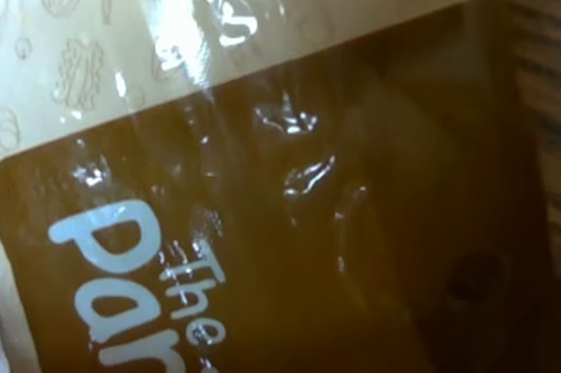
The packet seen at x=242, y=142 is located 3.4cm from the end effector's fingertips.
